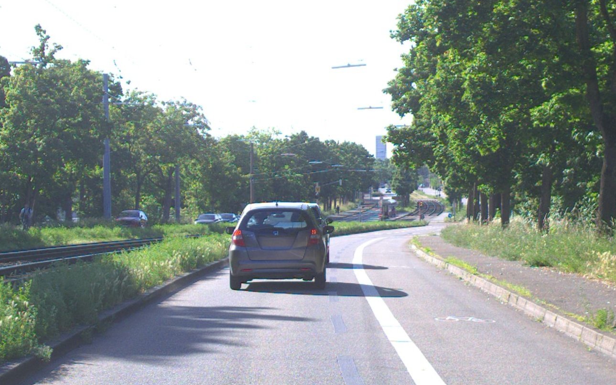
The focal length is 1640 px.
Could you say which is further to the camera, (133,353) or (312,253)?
(312,253)

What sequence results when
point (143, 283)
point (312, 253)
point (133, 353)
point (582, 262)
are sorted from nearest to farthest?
point (133, 353)
point (143, 283)
point (312, 253)
point (582, 262)

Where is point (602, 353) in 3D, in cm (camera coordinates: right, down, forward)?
(307, 166, 1697)

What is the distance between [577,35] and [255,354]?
2308 cm

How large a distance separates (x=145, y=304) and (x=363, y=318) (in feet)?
10.3

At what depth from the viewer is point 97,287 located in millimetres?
18298

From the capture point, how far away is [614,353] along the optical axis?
671 inches

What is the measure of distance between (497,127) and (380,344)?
31.1m

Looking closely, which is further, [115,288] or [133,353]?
[115,288]

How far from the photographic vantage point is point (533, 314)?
22.7 metres

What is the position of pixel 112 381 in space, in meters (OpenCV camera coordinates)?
(-1.62, 1.56, 13.60)

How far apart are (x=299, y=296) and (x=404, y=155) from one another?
46073 mm

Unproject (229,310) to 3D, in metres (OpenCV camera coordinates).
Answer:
(-1.09, 1.63, 22.61)

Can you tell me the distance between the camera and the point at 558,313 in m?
21.8

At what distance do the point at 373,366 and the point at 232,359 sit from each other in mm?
1424

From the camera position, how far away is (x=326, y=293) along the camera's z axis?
26.5 metres

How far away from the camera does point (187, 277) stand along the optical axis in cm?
2874

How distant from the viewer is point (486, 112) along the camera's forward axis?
5031 centimetres

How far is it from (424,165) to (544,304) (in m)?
48.6

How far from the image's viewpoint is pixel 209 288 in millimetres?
28056

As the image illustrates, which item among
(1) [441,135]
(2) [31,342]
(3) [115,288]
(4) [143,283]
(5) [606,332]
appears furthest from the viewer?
(1) [441,135]

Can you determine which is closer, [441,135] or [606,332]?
[606,332]

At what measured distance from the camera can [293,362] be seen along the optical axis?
15.1 m
